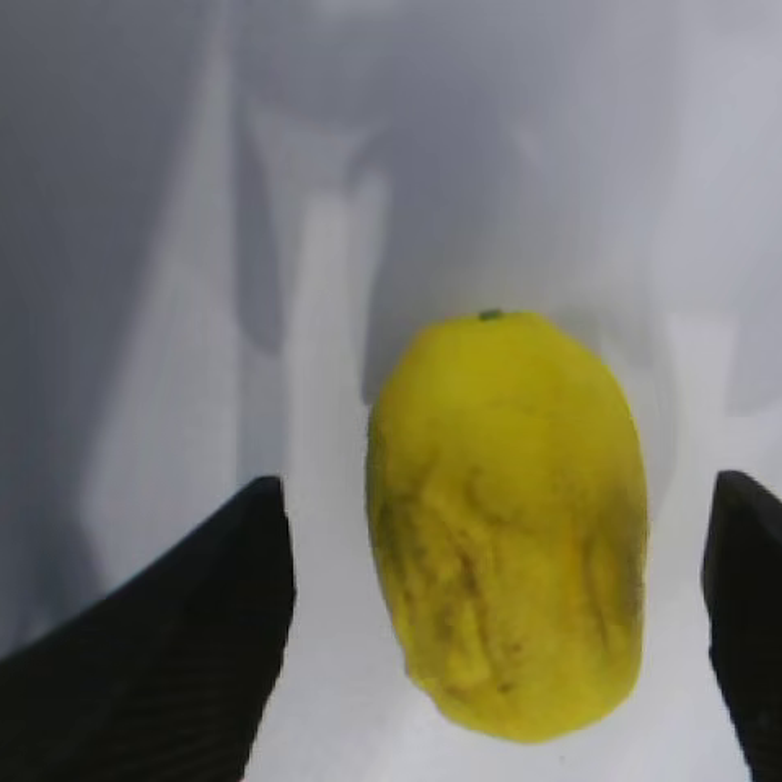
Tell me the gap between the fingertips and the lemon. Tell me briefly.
Distance from the claw tips to the lemon is estimated at 0.4 centimetres.
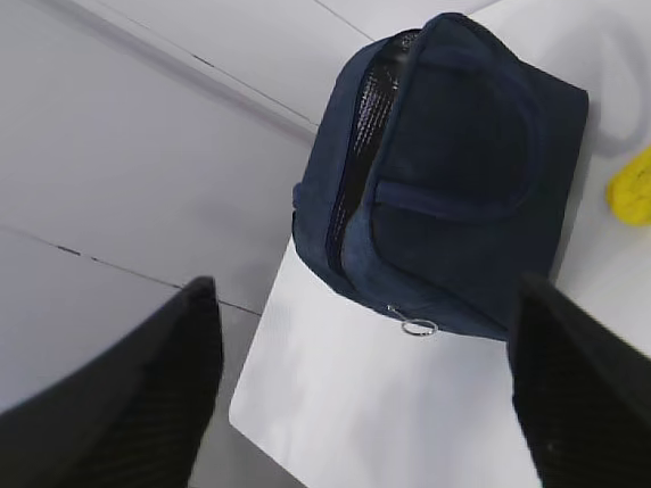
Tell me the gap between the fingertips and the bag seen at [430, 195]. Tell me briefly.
Distance from the claw tips to the bag seen at [430, 195] is estimated at 25.6 centimetres.
